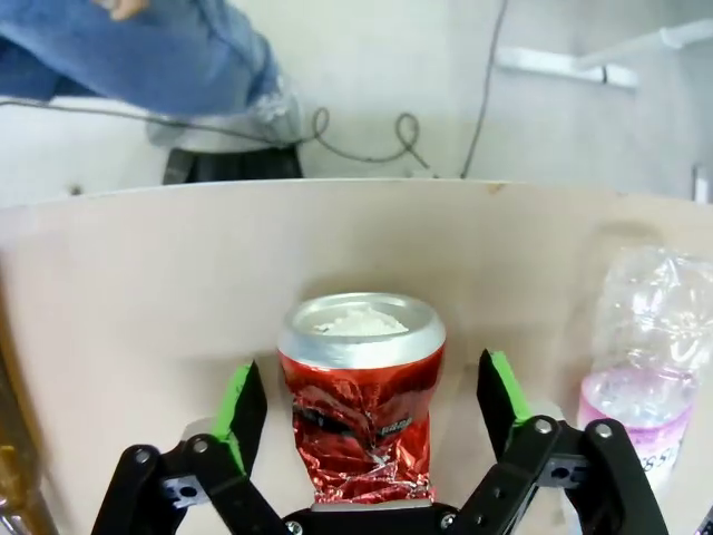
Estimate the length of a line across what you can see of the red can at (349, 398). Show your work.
Actual size ≈ 4.3 cm
Endpoints: (293, 398), (430, 398)
Size in the image = 430 − 293 = 137 px
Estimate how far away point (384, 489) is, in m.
0.120
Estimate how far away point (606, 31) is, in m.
0.867
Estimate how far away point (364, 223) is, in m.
0.134
